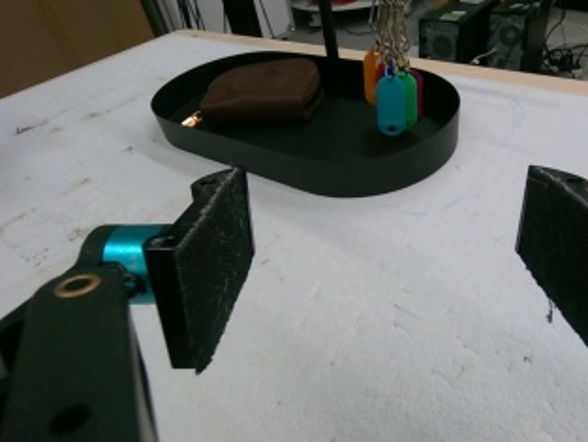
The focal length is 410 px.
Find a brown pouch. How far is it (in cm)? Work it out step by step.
Position in the image: (260, 89)
Edges: (206, 94), (322, 88)
Apparent size = sqrt((322 - 206)^2 + (94 - 88)^2) = 116 px
Actual size ≈ 11.0 cm
Distance from the camera = focal length * actual size / apparent size = 410 * 11.0 / 116 = 38.9 cm
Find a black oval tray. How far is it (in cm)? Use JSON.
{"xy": [331, 164], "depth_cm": 26.2}
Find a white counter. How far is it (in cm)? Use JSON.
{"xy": [406, 350], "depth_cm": 18.7}
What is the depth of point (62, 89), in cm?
53.1
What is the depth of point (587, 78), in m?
1.572
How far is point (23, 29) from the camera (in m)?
1.511
